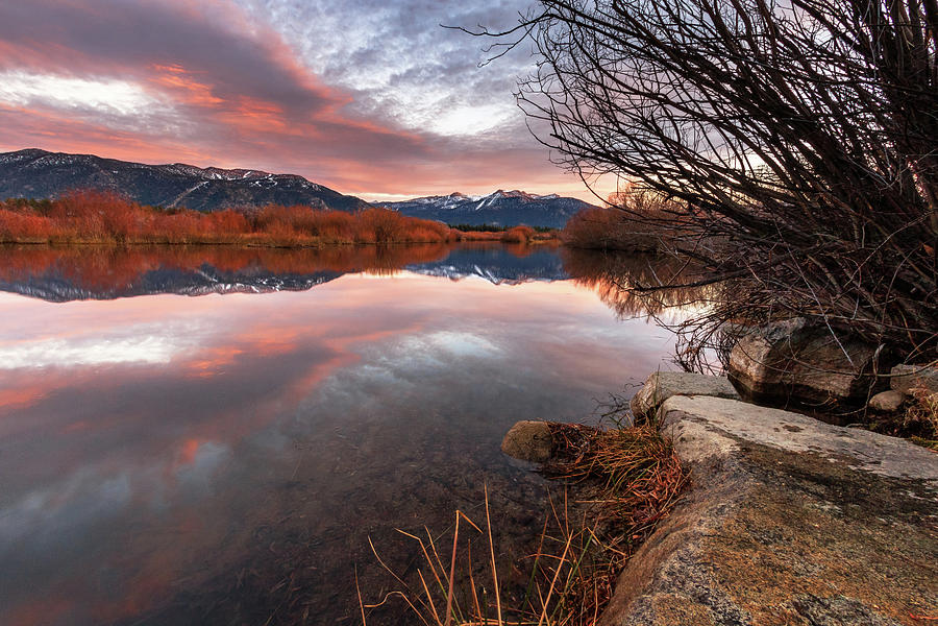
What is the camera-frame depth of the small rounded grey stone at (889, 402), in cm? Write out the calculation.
Edges: (868, 401), (905, 401)
Actual span parallel to the image plane ~ 26.2 cm
Span in the image = 905 - 868 = 37 px
Focal length ~ 380 px
Distance from the camera = focal length * actual span / span in the image = 380 * 26.2 / 37 = 269.1 cm
